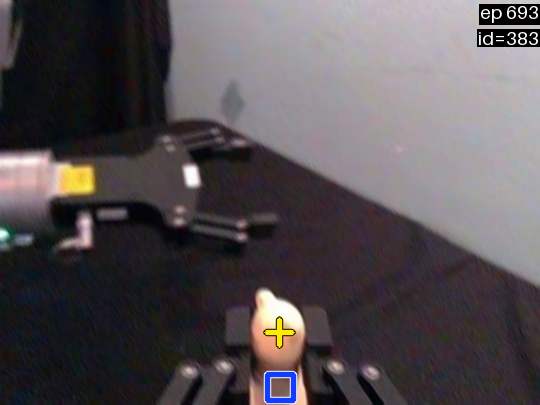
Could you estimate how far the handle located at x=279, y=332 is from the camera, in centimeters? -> 13.0
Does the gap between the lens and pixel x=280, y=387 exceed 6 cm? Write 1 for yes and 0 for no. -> 1
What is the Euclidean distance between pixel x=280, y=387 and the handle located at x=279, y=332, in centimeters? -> 2.0
